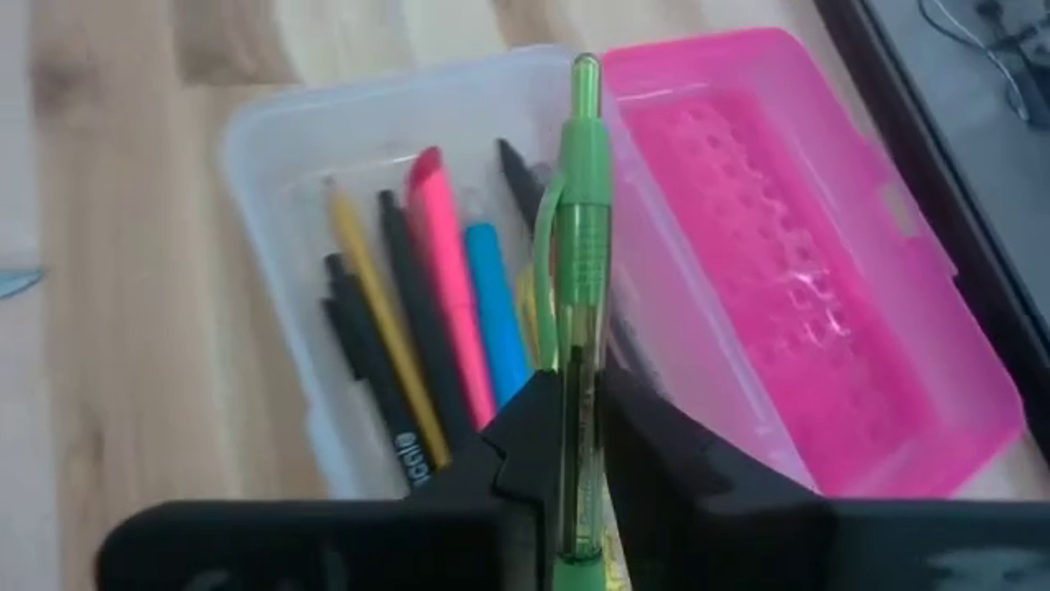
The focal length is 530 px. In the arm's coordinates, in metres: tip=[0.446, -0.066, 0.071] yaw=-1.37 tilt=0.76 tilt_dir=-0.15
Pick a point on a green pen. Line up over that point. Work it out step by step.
Green pen: at (578, 232)
Spot straight below the gripper: (481, 432)
Offset right in the picture: about -0.007 m (as if seen from straight overhead; perspective puts the point's pixel right of the landing spot)
Offset up in the picture: about 0.026 m
Picture right, in the arm's axes = (cos(yaw), sin(yaw)) = (cos(-1.37), sin(-1.37)) = (0.199, -0.980)
Picture up, in the arm's axes = (-sin(yaw), cos(yaw)) = (0.980, 0.199)
Move = offset right * picture right + offset up * picture up = -0.007 * (0.199, -0.980) + 0.026 * (0.980, 0.199) = (0.024, 0.012) m
Goal = tip + move = (0.446, -0.066) + (0.024, 0.012) = (0.470, -0.054) m
Distance to move = sqrt(0.024^2 + 0.012^2) = 0.027 m
Lined up to begin with (within 0.02 m)? 0.027 >= 0.02, so no
